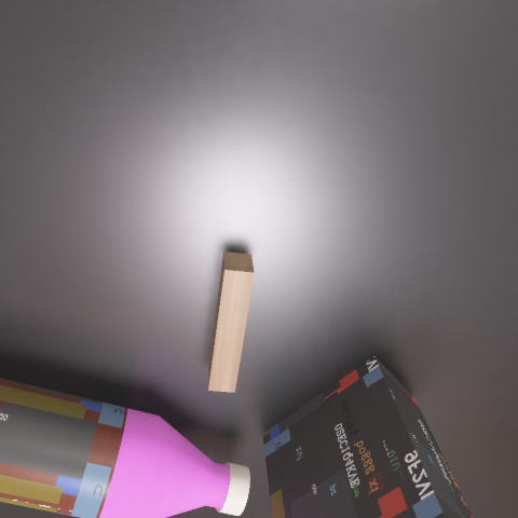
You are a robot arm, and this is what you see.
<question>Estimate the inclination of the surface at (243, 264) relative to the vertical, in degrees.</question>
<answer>0°.</answer>
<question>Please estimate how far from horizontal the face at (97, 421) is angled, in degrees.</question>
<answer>84°.</answer>
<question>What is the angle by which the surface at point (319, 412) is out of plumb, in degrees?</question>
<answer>0°.</answer>
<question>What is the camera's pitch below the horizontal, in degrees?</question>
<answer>63°.</answer>
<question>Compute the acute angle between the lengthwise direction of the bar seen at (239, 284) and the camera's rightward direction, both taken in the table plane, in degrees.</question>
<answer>82°.</answer>
